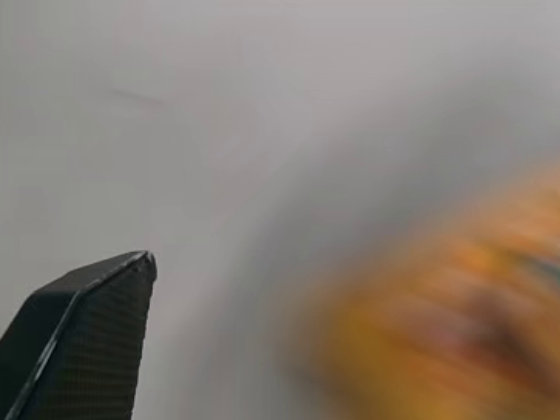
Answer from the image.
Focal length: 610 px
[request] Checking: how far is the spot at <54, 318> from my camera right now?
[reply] 2.9 in
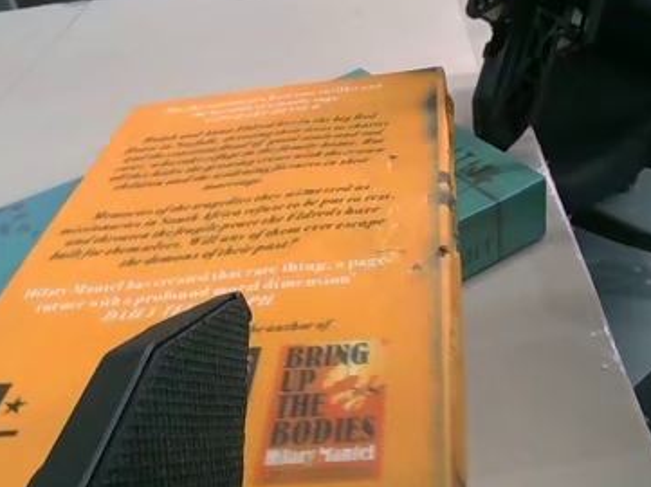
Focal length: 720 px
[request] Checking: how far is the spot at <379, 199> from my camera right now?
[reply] 9.6 in
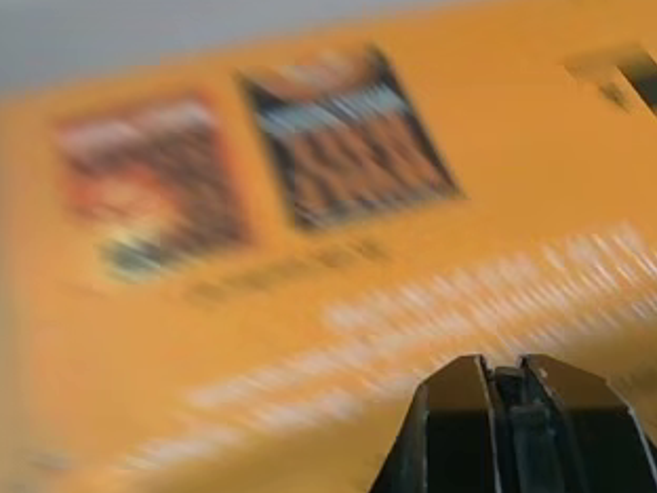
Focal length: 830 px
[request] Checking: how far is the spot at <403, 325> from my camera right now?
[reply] 5.0 in
